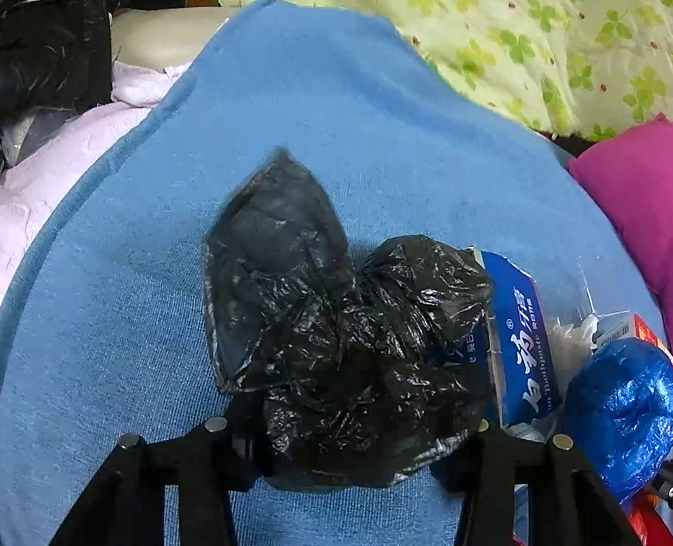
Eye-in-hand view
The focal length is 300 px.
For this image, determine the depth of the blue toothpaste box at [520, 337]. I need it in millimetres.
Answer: 111 mm
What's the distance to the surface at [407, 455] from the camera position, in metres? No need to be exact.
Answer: 0.07 m
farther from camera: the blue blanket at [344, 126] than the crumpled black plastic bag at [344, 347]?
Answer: yes
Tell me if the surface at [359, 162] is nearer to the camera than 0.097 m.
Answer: no
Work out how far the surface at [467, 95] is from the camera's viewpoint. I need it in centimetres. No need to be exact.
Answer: 47 cm
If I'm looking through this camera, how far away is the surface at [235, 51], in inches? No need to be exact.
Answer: 10 in
